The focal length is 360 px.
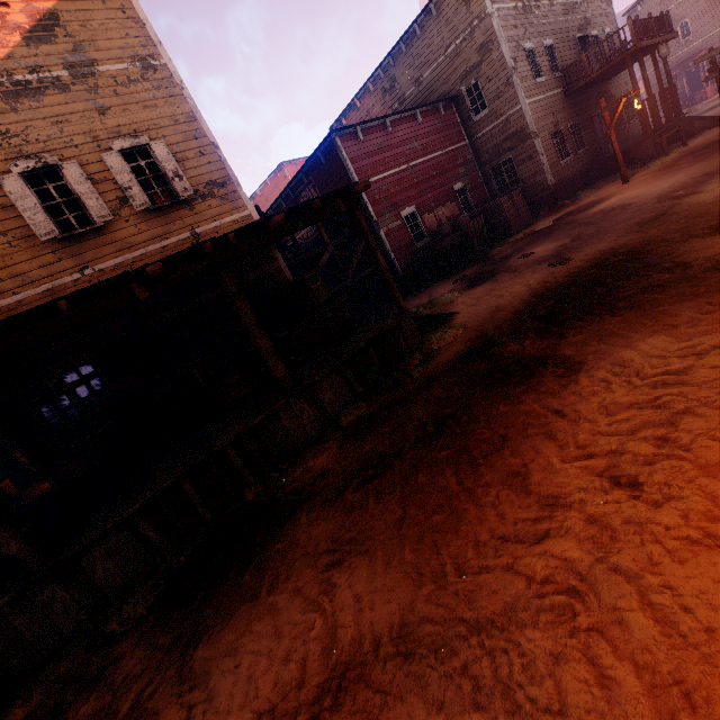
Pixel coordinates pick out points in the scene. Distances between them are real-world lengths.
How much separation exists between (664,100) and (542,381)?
23.8 m

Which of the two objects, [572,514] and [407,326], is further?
[407,326]

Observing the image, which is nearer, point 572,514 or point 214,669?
point 572,514

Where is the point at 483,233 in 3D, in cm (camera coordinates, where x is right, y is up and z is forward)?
(534, 549, 1561)

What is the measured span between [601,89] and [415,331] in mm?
23413

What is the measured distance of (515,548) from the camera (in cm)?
274

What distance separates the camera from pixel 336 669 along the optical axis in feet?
8.46

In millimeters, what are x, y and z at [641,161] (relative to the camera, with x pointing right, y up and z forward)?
(13063, 9204, 16688)

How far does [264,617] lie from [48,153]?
1005 centimetres

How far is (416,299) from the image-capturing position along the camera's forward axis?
46.5ft

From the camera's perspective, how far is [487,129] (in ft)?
59.2

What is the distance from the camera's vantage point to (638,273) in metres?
6.22

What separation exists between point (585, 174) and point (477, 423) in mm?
21209

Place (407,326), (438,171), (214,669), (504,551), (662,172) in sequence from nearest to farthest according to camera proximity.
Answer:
(504,551) → (214,669) → (407,326) → (662,172) → (438,171)

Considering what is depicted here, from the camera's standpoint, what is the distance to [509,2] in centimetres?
1614

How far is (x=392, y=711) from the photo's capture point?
219 centimetres

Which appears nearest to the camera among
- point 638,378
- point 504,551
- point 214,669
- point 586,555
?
point 586,555

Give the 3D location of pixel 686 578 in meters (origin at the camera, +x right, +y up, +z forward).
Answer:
(1.87, -1.25, 2.06)

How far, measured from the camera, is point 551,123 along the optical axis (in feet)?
57.6

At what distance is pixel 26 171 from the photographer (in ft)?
24.8

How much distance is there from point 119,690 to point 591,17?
32.5 meters

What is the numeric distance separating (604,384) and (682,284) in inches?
103

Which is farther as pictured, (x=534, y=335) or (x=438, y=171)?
(x=438, y=171)
